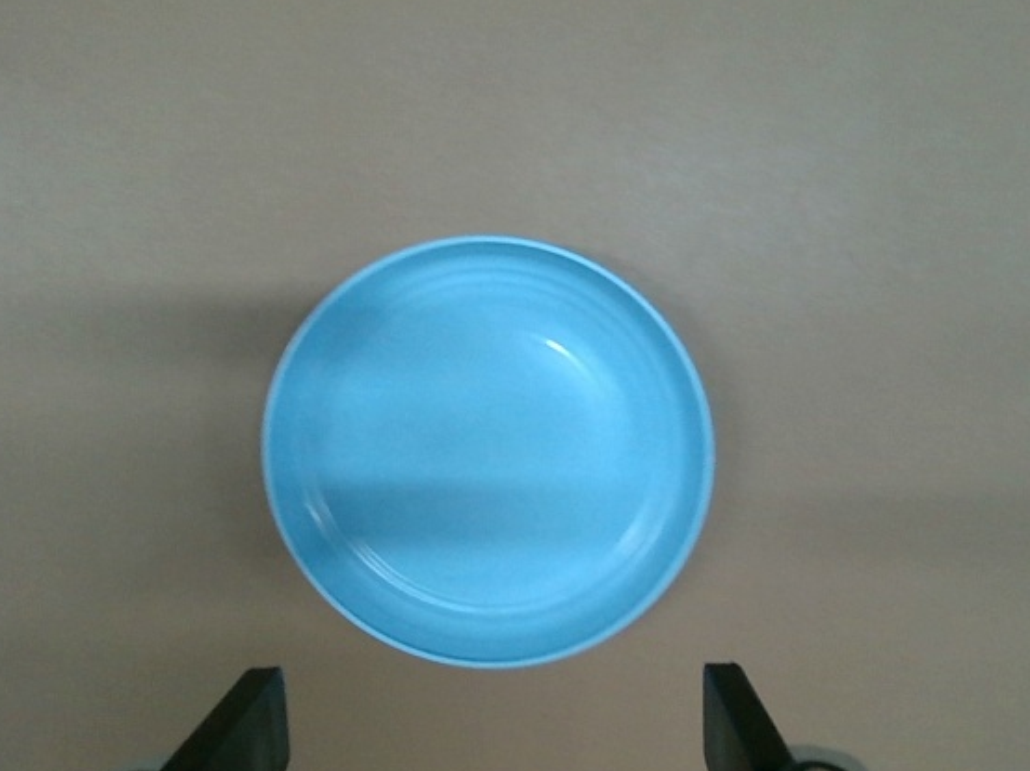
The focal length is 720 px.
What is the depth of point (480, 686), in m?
0.365
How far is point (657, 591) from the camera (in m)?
0.326
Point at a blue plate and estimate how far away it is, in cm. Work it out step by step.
Pixel: (488, 430)
Opposite edges: (263, 451), (713, 451)
Size in the image = 713 - 263 = 450 px
Actual size ~ 19.7 cm
Depth = focal length * actual size / size in the image = 720 * 19.7 / 450 = 31.5 cm
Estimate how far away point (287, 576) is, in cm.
35.3
